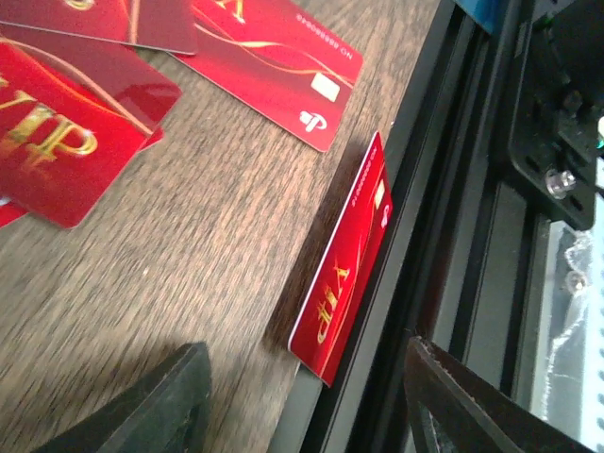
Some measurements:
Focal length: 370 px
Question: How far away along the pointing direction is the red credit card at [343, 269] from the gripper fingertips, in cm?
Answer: The forward distance from the fingertips along the gripper's axis to the red credit card at [343, 269] is 4 centimetres.

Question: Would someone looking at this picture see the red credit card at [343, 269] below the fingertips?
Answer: No.

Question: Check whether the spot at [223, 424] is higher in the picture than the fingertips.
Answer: No.

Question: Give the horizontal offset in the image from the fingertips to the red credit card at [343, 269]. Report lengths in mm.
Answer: Centering the tool tip on the red credit card at [343, 269] calls for a sideways translation of 13 millimetres to the right.

